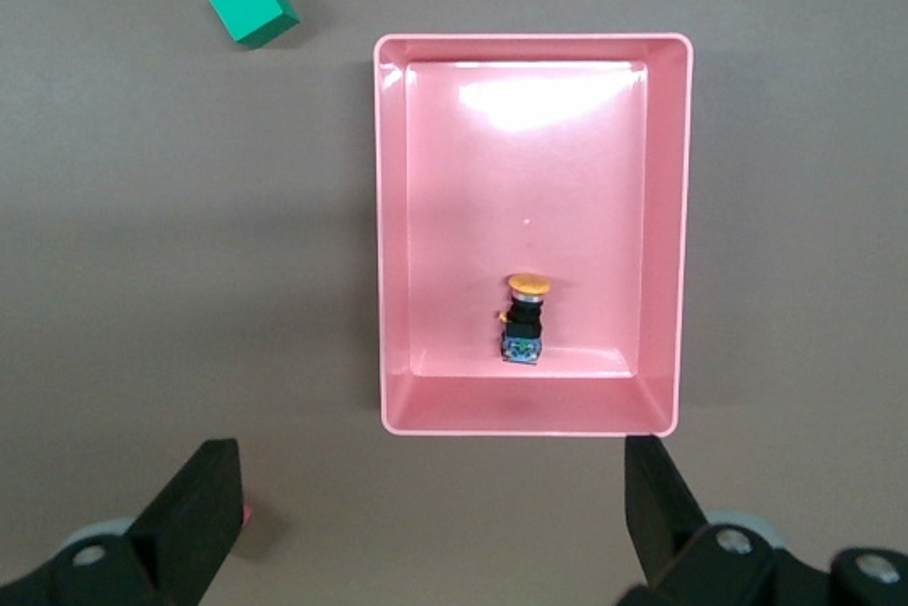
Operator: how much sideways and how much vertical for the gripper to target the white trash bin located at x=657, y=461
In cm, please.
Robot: No white trash bin in view.
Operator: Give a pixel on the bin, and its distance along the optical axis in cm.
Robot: x=662, y=221, 54.9 cm
